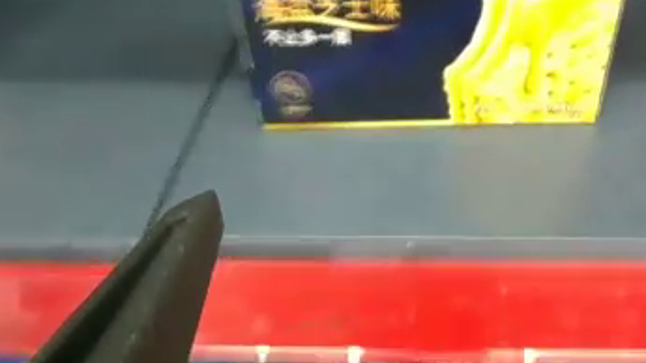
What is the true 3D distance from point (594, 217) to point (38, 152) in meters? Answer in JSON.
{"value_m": 0.253}
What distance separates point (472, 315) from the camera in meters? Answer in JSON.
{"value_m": 0.228}
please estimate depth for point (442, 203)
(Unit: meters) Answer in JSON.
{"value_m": 0.248}
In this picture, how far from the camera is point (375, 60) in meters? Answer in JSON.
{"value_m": 0.278}
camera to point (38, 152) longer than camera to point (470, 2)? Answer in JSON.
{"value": true}
